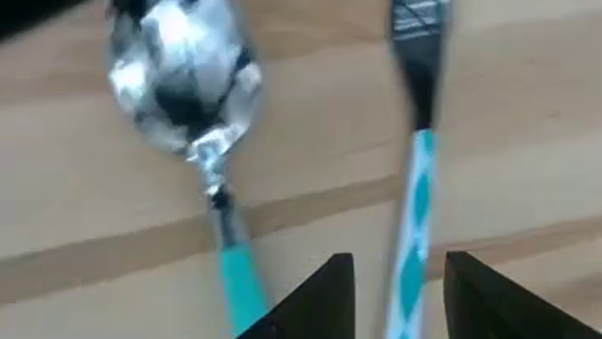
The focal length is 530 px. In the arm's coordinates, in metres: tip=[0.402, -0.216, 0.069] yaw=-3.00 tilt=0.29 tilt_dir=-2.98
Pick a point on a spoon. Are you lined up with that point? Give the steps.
Spoon: pixel (193, 115)
Spot straight below the gripper: (325, 171)
Error right in the picture ≈ -0.040 m
Error up in the picture ≈ 0.023 m
Picture right, in the arm's axes = (cos(yaw), sin(yaw)) = (cos(-3.00), sin(-3.00)) = (-0.990, -0.141)
Picture up, in the arm's axes = (-sin(yaw), cos(yaw)) = (0.141, -0.990)
Move = error right × picture right + error up × picture up = -0.040 × (-0.990, -0.141) + 0.023 × (0.141, -0.990) = (0.043, -0.017) m
New position = tip + move = (0.402, -0.216) + (0.043, -0.017) = (0.445, -0.233) m
Length of the move = √(0.043² + (-0.017)²) = 0.046 m
Lined up (within 0.02 m)? 0.046 ≥ 0.02, so no
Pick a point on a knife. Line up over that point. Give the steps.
Knife: pixel (406, 205)
Spot straight below the gripper: (325, 171)
Error right in the picture ≈ 0.027 m
Error up in the picture ≈ -0.013 m
Picture right, in the arm's axes = (cos(yaw), sin(yaw)) = (cos(-3.00), sin(-3.00)) = (-0.990, -0.141)
Picture up, in the arm's axes = (-sin(yaw), cos(yaw)) = (0.141, -0.990)
Move = error right × picture right + error up × picture up = 0.027 × (-0.990, -0.141) + (-0.013) × (0.141, -0.990) = (-0.029, 0.009) m
New position = tip + move = (0.402, -0.216) + (-0.029, 0.009) = (0.373, -0.207) m
Length of the move = √((-0.029)² + 0.009²) = 0.030 m
Lined up before moving (within 0.02 m)? 0.030 ≥ 0.02, so no
